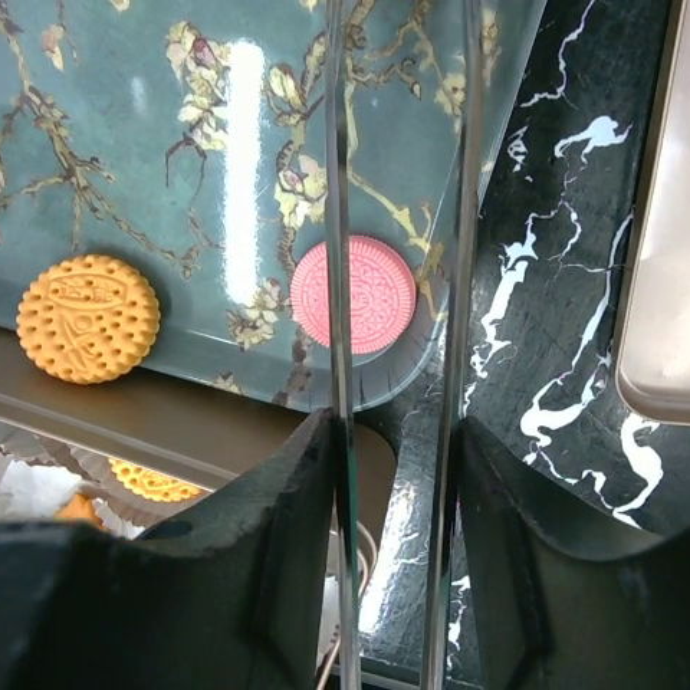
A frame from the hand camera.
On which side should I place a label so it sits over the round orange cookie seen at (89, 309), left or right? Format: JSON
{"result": "left"}

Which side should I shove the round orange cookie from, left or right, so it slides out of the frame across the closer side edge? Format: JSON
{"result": "right"}

